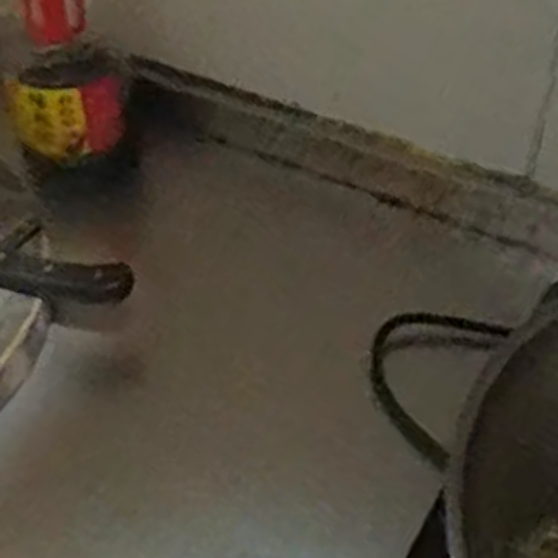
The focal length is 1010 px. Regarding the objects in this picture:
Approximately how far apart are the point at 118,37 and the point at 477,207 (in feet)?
1.03

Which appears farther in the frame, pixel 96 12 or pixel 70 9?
pixel 96 12

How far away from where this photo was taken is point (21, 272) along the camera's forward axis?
0.70m

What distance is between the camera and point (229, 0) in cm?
81.4

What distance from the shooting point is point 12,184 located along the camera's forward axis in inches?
30.08

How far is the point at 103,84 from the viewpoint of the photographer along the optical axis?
0.78m

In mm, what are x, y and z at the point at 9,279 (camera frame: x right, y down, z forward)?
(-190, 1, 701)

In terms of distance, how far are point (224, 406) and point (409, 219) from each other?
0.22m

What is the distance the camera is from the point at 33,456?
2.241 ft

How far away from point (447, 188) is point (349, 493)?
0.26 metres

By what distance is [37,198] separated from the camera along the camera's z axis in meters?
0.77

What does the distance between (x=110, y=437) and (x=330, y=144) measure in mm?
292

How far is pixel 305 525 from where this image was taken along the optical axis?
66.0 centimetres

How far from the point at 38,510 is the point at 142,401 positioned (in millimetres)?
104

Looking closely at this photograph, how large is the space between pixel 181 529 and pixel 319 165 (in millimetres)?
312

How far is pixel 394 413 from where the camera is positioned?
714 mm

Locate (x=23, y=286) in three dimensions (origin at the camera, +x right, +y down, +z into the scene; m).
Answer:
(-0.181, 0.006, 0.705)

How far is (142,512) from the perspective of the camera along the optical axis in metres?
0.66

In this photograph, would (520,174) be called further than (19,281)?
Yes

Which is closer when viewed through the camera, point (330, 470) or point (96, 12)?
point (330, 470)

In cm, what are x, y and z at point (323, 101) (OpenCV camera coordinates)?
(3.6, -14.5, 81.9)
